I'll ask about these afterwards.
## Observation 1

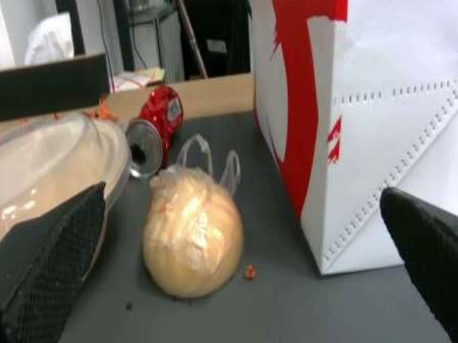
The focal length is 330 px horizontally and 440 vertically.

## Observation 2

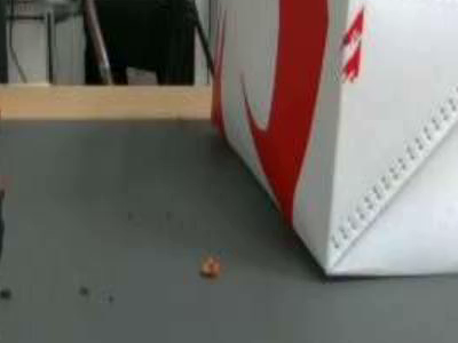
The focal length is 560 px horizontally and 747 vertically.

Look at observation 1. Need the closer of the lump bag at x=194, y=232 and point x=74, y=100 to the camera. the lump bag at x=194, y=232
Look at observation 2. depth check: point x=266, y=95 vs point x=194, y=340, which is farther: The more distant is point x=266, y=95.
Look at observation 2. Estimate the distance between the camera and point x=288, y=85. It's about 28 cm away.
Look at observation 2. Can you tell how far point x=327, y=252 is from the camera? 24 cm or so.
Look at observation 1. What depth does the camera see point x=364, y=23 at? Estimated at 19 cm.
